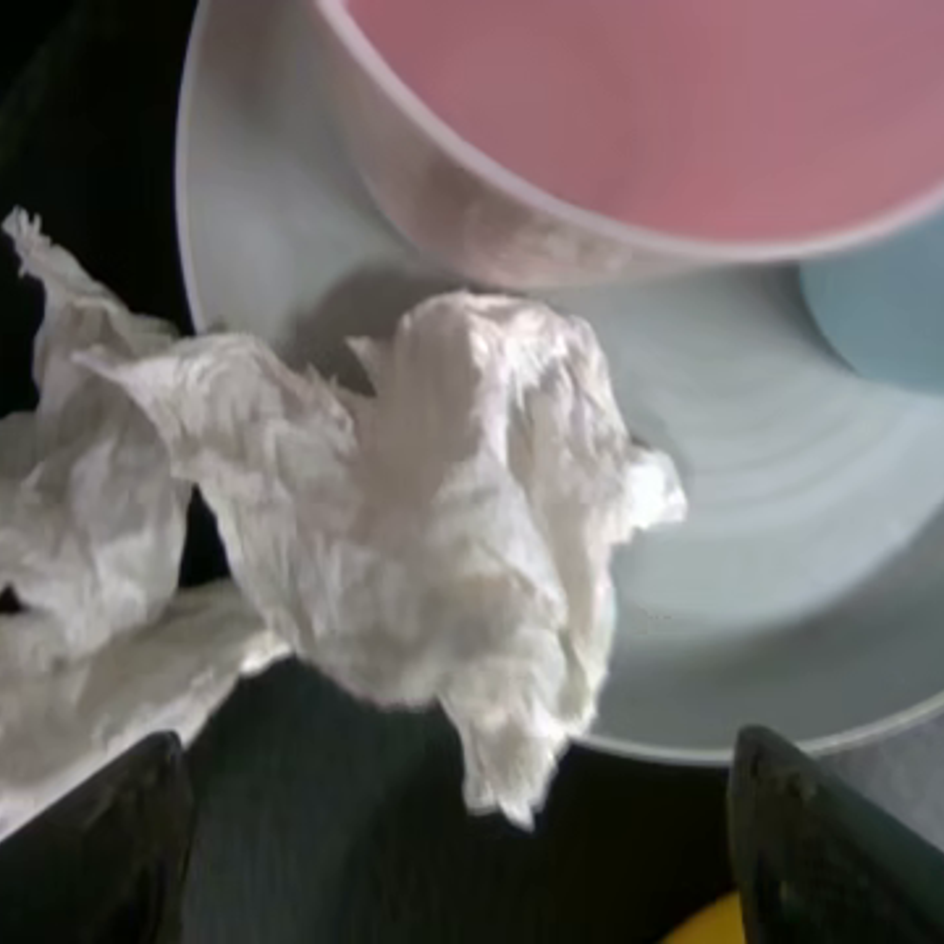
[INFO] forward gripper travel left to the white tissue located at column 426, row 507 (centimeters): 2.8
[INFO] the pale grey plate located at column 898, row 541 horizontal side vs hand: right
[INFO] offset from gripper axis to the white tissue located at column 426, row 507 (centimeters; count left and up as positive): (+0.5, +1.9)
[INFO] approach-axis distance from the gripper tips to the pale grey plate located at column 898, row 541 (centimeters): 7.6
